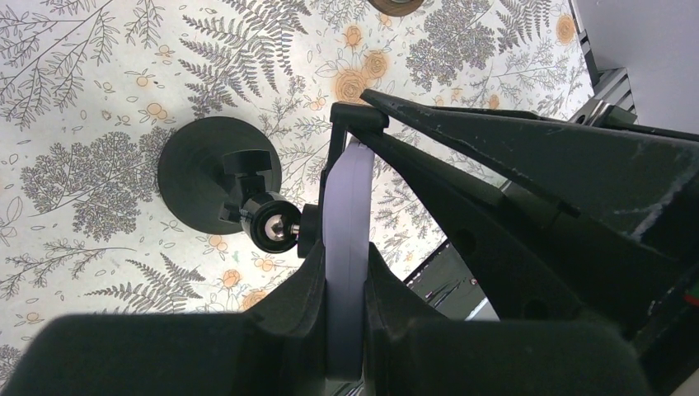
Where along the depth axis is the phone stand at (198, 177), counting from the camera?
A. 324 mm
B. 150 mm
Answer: A
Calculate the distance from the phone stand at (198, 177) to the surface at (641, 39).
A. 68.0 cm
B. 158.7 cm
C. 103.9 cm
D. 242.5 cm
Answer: A
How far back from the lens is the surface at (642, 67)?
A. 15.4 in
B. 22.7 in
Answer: B
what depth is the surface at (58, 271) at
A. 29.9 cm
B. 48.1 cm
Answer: A
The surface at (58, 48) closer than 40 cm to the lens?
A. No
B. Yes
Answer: B
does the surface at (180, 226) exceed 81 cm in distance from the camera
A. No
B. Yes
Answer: A
